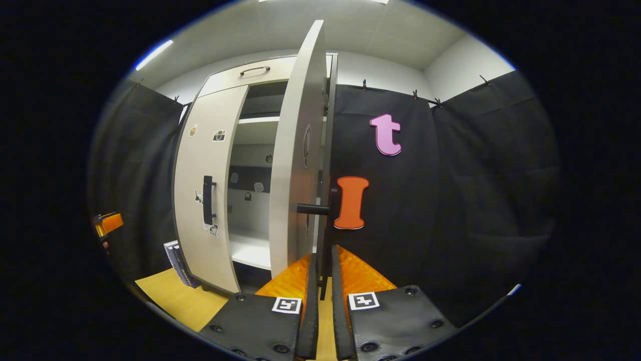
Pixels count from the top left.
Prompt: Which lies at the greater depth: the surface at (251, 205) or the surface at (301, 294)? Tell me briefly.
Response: The surface at (251, 205).

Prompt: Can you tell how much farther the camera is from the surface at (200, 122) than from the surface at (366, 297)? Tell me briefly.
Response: Around 33.5 cm deeper.

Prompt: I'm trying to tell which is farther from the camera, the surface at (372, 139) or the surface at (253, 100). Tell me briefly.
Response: the surface at (372, 139)

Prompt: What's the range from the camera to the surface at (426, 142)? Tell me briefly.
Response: Close to 81.4 cm.

